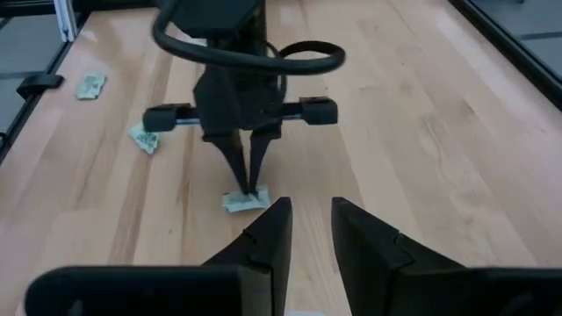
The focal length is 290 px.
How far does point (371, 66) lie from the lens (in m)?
0.441

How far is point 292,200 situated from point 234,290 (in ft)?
0.888

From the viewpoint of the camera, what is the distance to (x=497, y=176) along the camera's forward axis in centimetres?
31.6

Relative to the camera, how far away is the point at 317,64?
17.8cm

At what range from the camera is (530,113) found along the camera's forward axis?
0.374m

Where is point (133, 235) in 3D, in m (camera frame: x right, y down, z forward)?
(-0.150, 0.077, 0.283)

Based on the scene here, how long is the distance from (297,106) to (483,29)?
44.0 cm

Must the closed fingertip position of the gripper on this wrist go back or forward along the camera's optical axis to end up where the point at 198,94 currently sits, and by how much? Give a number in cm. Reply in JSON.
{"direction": "forward", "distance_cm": 12.2}

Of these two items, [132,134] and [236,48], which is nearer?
[236,48]

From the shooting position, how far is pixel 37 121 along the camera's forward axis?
0.382 meters

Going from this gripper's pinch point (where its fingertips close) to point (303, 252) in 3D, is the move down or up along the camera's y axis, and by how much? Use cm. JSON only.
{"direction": "down", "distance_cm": 7.0}

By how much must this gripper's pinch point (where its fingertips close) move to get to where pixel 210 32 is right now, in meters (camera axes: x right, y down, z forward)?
(-0.058, -0.100, 0.072)

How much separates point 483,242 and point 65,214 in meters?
0.427

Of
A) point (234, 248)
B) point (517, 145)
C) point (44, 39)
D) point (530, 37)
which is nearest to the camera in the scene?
point (234, 248)

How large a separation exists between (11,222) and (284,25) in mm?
477

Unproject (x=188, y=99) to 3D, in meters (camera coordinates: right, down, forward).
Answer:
(-0.136, -0.085, 0.403)

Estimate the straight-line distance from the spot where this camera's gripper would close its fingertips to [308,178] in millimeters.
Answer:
212

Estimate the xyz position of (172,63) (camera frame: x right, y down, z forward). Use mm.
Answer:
(-179, -155, 456)

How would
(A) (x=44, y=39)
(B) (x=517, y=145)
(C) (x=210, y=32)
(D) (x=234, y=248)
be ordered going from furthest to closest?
1. (A) (x=44, y=39)
2. (B) (x=517, y=145)
3. (C) (x=210, y=32)
4. (D) (x=234, y=248)

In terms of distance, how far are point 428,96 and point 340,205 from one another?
37.0 centimetres

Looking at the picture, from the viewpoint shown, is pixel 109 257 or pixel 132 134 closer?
pixel 109 257

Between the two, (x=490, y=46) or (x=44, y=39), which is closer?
(x=490, y=46)

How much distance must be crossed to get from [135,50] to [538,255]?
604 millimetres

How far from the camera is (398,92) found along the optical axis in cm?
40.4

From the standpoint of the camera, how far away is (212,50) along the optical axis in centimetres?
16.5

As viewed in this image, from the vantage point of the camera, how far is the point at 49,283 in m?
0.035

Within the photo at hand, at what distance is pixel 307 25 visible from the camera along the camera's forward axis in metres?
0.518
